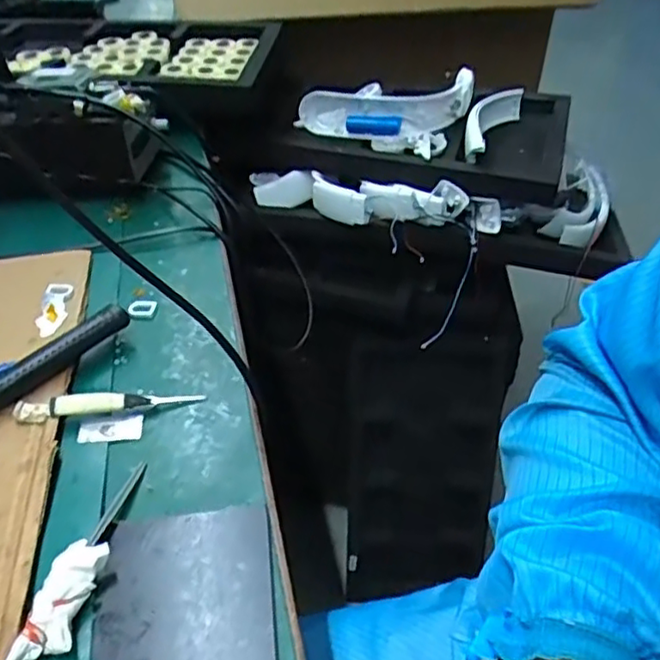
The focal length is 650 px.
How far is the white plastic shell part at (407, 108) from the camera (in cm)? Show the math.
Opposite edges: (295, 123), (471, 96)
Physical size across the line of sight ~ 21.9 cm
Apparent size = sqrt((471 - 295)**2 + (123 - 96)**2) = 178 px
Distance from the camera = focal length * physical size / apparent size = 650 * 21.9 / 178 = 80.0 cm
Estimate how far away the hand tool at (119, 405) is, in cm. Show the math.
Opposite edges: (15, 420), (206, 396)
Physical size across the line of sight ~ 12.6 cm
Apparent size = sqrt((206 - 15)**2 + (420 - 396)**2) = 193 px
Distance from the camera = focal length * physical size / apparent size = 650 * 12.6 / 193 = 42.4 cm
